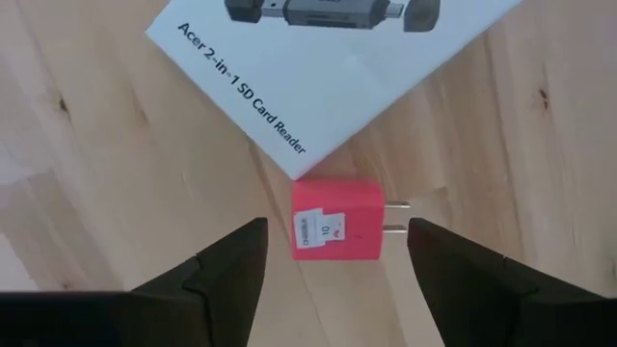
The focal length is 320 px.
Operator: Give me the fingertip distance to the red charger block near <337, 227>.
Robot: about 0.020m
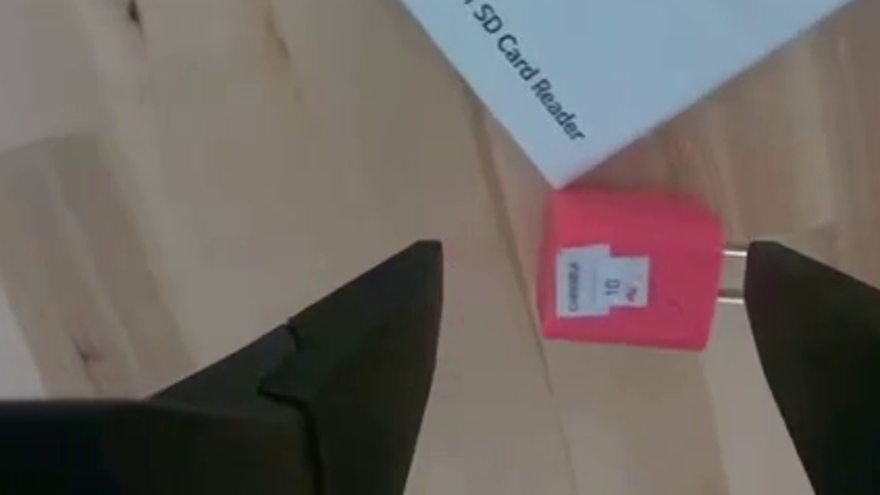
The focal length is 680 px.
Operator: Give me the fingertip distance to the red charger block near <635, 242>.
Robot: about 0.042m
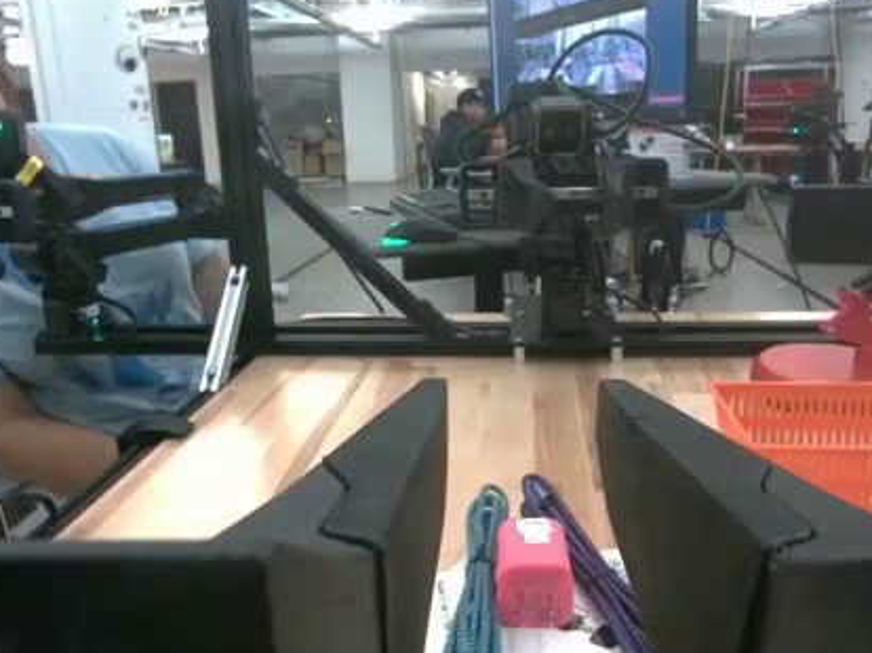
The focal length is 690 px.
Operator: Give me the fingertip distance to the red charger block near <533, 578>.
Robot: about 0.229m
